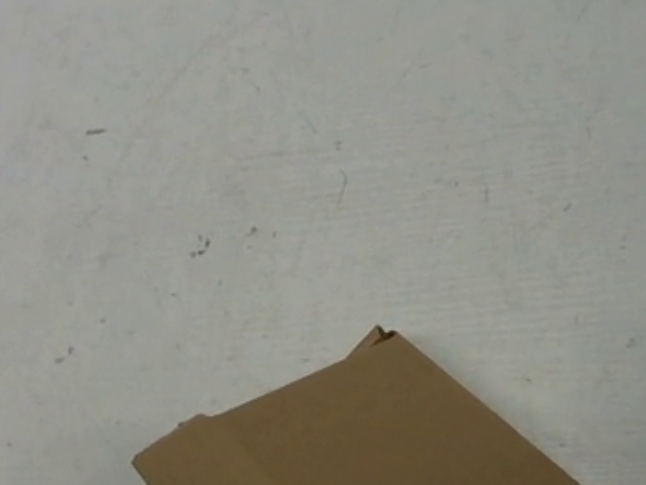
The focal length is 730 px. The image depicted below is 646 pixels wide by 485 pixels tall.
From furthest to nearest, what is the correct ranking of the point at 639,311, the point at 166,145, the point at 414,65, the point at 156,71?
the point at 156,71 → the point at 166,145 → the point at 414,65 → the point at 639,311

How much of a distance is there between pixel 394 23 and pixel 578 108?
0.113 metres

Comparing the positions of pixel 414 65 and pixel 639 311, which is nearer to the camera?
pixel 639 311

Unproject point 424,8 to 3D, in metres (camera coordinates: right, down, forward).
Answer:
(0.053, -0.121, 0.373)

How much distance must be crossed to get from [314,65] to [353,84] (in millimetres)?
28

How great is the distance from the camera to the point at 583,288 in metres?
0.274

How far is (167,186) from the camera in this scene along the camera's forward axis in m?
0.379

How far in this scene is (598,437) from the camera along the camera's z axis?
0.809 feet

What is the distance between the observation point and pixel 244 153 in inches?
14.60

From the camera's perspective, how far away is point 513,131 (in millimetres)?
319

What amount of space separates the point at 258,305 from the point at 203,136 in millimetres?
107

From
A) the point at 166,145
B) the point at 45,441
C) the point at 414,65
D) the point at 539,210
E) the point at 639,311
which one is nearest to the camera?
the point at 639,311

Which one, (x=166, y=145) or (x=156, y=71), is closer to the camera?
(x=166, y=145)

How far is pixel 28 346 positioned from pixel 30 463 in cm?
5.7

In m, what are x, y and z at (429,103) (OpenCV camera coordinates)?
(0.051, -0.066, 0.343)

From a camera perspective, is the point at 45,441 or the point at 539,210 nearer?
the point at 539,210

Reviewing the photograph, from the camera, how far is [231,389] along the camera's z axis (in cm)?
31.1

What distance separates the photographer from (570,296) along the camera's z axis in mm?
274

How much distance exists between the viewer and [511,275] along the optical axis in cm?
28.7

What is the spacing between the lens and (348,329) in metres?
0.304

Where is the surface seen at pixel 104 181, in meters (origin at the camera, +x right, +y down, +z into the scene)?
(-0.112, -0.032, 0.397)

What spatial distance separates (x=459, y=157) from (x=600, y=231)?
0.239 ft

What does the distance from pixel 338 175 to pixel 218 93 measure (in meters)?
0.096
